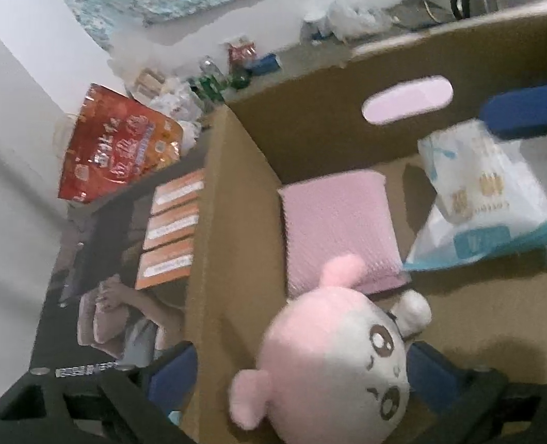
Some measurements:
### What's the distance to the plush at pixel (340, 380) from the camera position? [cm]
16

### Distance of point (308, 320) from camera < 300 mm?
Yep

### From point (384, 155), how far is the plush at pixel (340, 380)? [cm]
23

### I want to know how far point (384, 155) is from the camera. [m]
0.34

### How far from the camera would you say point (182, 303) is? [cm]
42

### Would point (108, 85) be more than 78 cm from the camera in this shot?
Yep

